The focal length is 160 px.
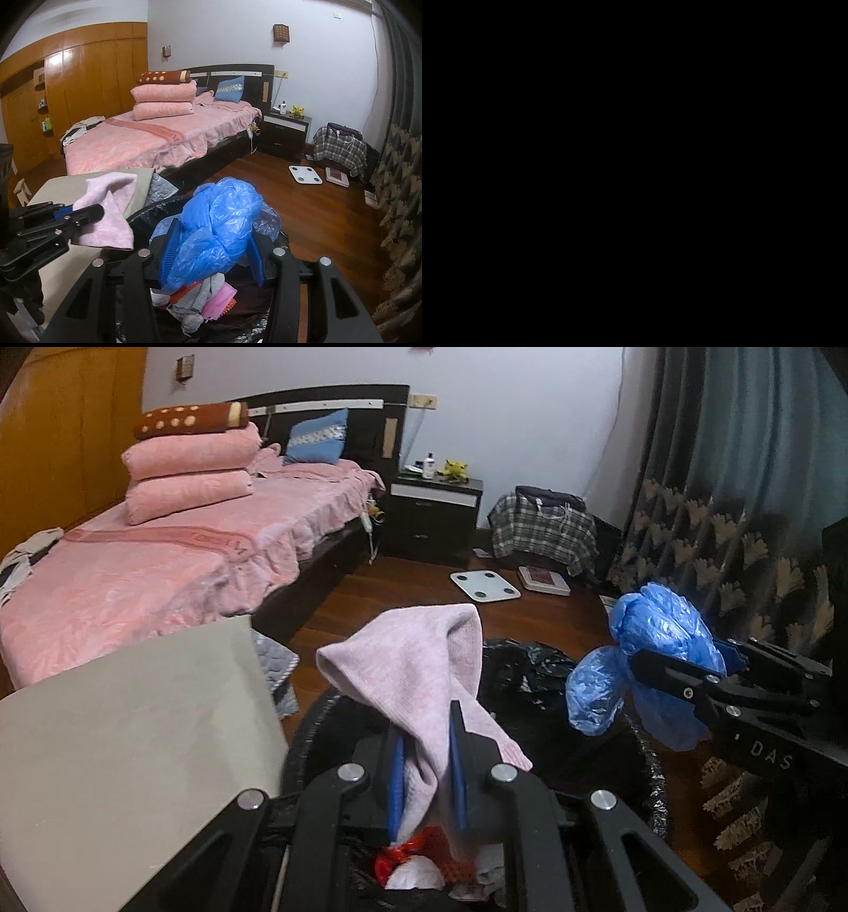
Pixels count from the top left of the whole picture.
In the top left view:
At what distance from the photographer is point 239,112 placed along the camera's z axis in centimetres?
151.8

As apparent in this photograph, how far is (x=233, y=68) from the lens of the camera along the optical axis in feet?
5.845

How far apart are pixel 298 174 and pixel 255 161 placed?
470 millimetres

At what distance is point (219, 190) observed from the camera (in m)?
0.113

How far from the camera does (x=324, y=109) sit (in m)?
1.358

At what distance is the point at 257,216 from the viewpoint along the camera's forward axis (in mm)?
107

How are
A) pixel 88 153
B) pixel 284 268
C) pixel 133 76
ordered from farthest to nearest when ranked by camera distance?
pixel 133 76
pixel 88 153
pixel 284 268

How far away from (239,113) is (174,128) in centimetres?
74.5

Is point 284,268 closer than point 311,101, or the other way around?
point 284,268

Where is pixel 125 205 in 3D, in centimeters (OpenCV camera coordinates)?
(-10.2, 3.0, 17.4)

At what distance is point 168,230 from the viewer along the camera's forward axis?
96mm

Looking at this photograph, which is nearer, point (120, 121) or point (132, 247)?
point (132, 247)

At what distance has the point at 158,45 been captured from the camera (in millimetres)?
2387

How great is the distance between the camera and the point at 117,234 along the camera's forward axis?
0.151 meters

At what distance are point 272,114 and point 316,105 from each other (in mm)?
586

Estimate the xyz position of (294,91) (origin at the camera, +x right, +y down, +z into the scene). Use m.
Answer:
(0.969, -1.022, 1.495)

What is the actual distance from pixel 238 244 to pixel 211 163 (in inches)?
47.86

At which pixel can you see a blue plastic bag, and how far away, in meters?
(219,224), 0.096 meters
